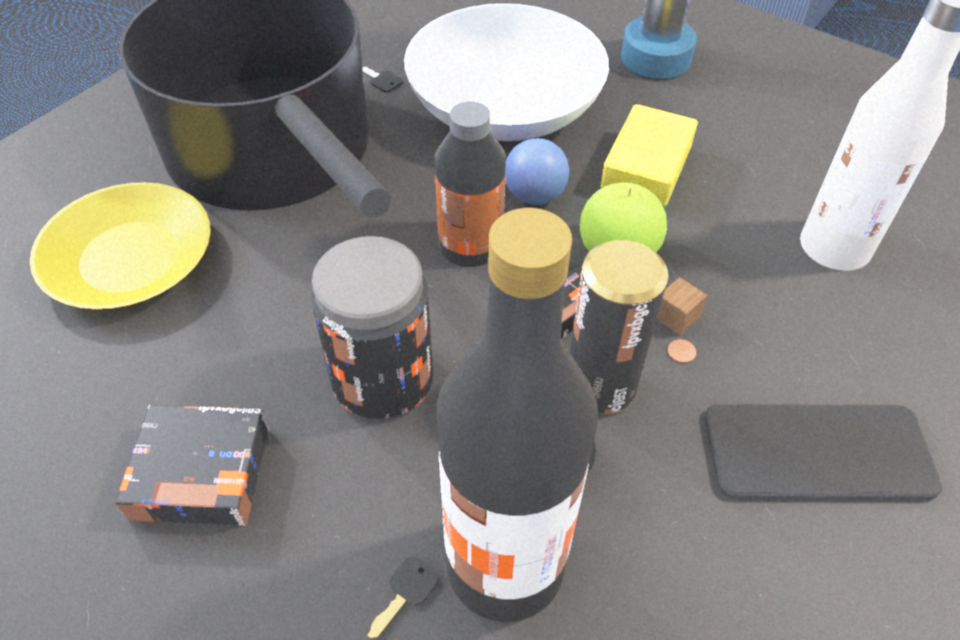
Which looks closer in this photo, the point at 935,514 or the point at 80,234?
the point at 935,514

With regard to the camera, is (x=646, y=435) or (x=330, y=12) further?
(x=330, y=12)

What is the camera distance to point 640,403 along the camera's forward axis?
614 millimetres

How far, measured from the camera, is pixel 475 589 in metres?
0.485

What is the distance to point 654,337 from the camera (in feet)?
2.139

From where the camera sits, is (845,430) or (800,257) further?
(800,257)

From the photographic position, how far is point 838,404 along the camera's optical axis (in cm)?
60.6

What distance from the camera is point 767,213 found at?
2.424ft

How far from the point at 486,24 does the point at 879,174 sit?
0.422 m

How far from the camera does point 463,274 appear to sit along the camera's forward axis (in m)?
0.692

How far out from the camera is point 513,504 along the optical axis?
387 mm

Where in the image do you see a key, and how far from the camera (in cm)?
[384,80], 85.2 cm

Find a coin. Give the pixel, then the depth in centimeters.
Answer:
(681, 351), 64.1 centimeters

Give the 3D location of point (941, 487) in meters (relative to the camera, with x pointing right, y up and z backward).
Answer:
(0.313, -0.114, -0.565)

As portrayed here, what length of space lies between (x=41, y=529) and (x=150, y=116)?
338 mm

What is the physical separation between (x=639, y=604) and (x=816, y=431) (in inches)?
7.25

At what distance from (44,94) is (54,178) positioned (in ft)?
4.788

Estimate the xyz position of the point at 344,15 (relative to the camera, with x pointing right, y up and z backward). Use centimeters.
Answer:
(-12.3, 27.5, -75.2)

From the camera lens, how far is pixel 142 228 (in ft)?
2.352
